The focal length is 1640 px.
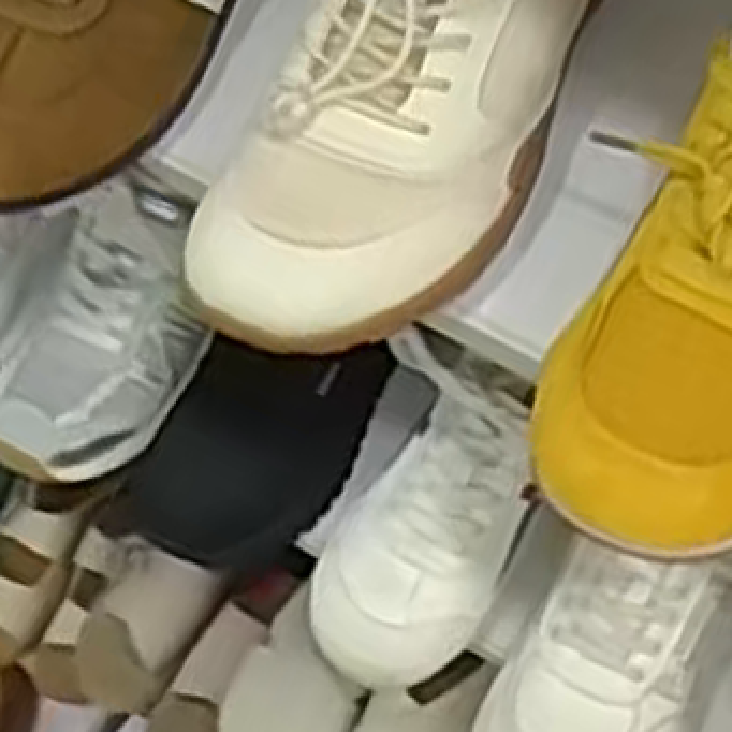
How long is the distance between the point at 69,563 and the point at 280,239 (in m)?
0.957

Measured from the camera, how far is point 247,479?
33.63 inches

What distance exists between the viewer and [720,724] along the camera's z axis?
2.692ft

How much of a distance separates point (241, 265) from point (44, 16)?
12.2 cm

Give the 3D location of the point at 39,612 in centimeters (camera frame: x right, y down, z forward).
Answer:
(-28.8, 21.8, 145.1)

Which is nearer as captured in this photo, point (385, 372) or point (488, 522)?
point (488, 522)

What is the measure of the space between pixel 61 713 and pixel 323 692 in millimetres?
517

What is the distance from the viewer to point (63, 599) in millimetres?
1445

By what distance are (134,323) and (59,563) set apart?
592 mm

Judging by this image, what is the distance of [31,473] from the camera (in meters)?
0.898

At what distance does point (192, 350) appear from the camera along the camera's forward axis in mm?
906

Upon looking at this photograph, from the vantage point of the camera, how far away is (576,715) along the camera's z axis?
0.755 meters

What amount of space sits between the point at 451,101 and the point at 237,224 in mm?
82

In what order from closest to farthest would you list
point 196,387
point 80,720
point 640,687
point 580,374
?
point 580,374
point 640,687
point 196,387
point 80,720

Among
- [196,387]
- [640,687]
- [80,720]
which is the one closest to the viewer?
[640,687]

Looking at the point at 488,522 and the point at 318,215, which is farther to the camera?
the point at 488,522

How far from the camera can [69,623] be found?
143.3 cm

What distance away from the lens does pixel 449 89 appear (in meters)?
0.539

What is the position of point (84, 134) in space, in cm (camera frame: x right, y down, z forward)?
(-9.9, -8.1, 57.9)

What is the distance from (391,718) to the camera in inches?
44.00

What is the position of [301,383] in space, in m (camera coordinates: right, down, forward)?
(-0.033, 0.009, 0.848)

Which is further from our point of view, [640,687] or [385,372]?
[385,372]

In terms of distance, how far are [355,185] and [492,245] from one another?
0.055 metres
